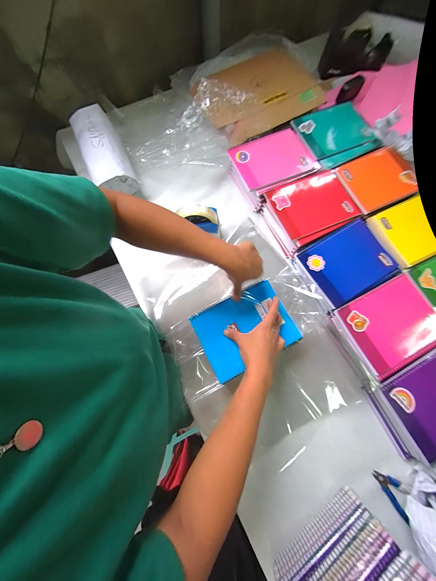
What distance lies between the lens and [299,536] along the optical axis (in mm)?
361

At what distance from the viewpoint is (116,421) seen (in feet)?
0.634

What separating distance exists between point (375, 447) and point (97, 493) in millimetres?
536

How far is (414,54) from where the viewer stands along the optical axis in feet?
2.147

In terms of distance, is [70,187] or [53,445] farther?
[70,187]

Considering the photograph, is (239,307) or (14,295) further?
(239,307)

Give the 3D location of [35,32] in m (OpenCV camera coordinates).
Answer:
(-0.448, -0.635, 0.479)

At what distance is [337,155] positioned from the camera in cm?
53.7

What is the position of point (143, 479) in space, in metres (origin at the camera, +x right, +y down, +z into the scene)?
(-0.076, 0.193, 0.199)

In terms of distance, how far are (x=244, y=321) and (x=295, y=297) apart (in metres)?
0.165

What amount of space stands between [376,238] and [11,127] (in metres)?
1.115

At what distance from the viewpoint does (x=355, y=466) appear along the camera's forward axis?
40.6 centimetres

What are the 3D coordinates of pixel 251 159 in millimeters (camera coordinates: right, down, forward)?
(91, -356, 528)

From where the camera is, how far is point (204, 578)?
19.8 cm

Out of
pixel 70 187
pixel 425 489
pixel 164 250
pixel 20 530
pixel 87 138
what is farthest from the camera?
pixel 87 138

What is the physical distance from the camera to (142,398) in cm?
23.0

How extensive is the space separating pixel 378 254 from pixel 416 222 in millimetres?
141

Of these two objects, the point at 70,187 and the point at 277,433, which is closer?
the point at 70,187

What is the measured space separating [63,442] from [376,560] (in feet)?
1.512

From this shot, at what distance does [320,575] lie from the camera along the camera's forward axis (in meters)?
0.303

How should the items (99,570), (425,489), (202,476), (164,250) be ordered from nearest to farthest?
(99,570) < (202,476) < (164,250) < (425,489)

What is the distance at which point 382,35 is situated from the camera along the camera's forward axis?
0.621 metres

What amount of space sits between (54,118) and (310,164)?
0.827 m
